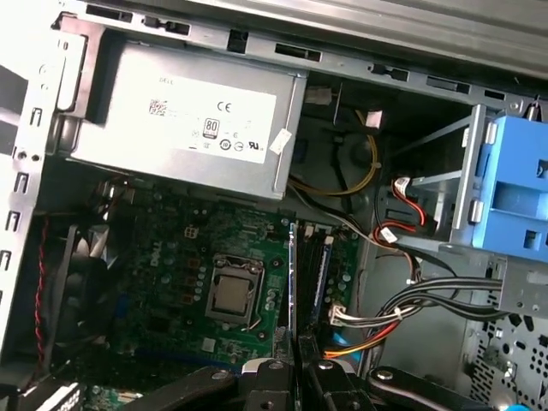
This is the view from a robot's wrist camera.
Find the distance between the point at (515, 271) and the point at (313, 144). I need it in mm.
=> 216
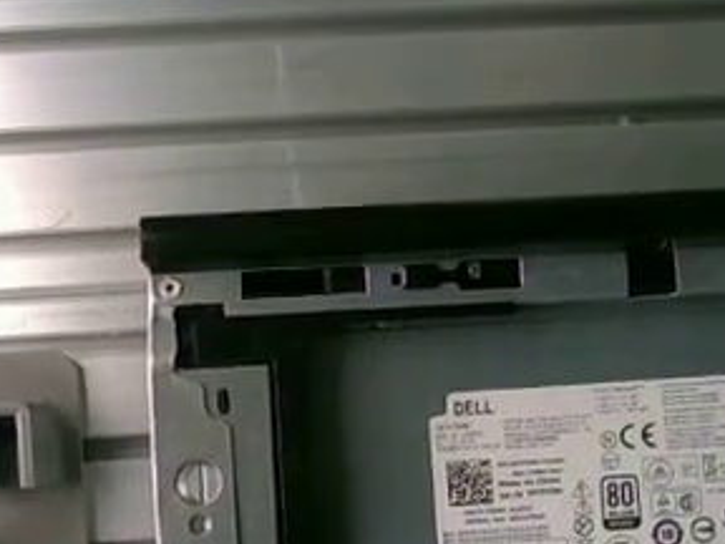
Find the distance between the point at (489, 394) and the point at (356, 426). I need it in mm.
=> 31
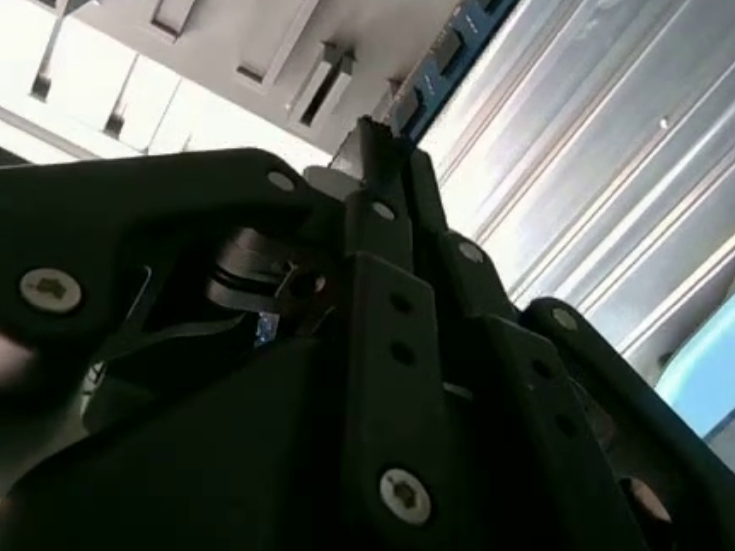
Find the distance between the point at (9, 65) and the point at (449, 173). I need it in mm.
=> 225
